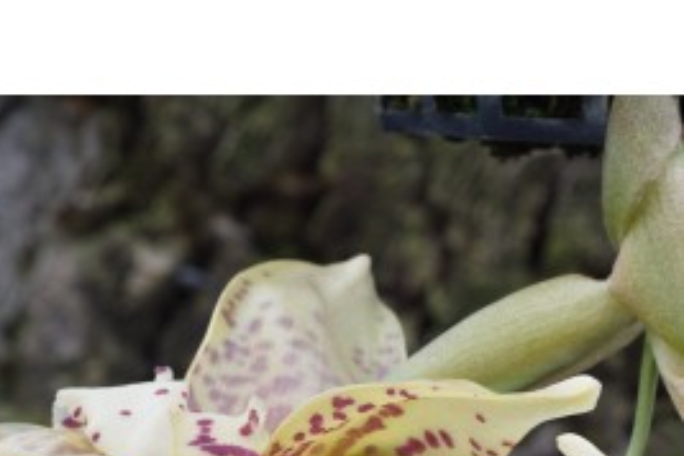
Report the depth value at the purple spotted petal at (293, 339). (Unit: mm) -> approx. 429 mm
